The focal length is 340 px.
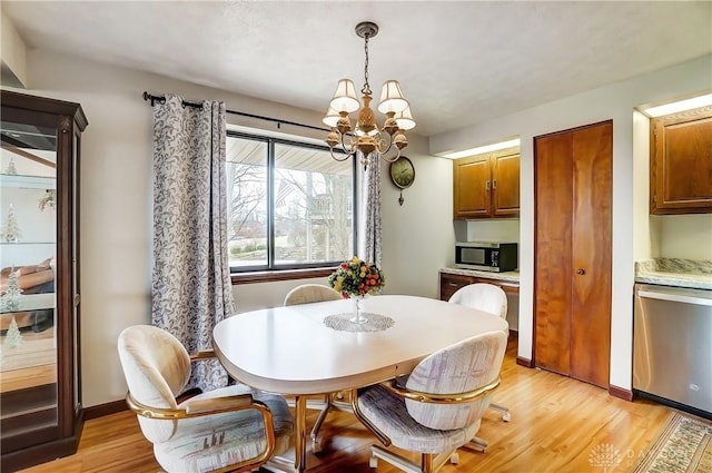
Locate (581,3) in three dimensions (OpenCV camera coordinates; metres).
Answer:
(1.20, -1.24, 1.79)

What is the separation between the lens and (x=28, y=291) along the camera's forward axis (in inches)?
80.1

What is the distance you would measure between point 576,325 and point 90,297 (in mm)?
3942

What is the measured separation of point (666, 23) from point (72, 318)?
3.94m

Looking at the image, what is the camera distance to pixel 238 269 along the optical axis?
3.10m

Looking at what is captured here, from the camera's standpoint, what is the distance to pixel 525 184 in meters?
3.41

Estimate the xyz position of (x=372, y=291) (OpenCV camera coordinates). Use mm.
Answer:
(96, 325, 2000)

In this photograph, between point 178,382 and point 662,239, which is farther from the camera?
point 662,239

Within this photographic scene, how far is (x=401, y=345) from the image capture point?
5.33 feet

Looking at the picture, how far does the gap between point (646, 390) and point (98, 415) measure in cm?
413

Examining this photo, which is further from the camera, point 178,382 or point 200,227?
point 200,227

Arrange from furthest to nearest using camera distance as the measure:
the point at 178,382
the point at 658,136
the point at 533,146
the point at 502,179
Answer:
1. the point at 502,179
2. the point at 533,146
3. the point at 658,136
4. the point at 178,382

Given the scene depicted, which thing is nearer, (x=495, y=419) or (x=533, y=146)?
(x=495, y=419)

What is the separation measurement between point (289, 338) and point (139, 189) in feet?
5.90

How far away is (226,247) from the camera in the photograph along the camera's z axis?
2771 millimetres

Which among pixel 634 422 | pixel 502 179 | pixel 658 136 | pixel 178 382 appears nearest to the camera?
pixel 178 382

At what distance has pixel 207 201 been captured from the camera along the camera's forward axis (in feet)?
8.75

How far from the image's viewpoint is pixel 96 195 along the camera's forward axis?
2416 millimetres

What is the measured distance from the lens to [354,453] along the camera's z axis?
2.00 m

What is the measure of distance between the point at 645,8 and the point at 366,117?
5.28 feet

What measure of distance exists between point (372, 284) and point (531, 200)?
2263 mm

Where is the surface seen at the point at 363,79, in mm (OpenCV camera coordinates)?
(58, -1258, 2693)

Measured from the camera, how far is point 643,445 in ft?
6.82
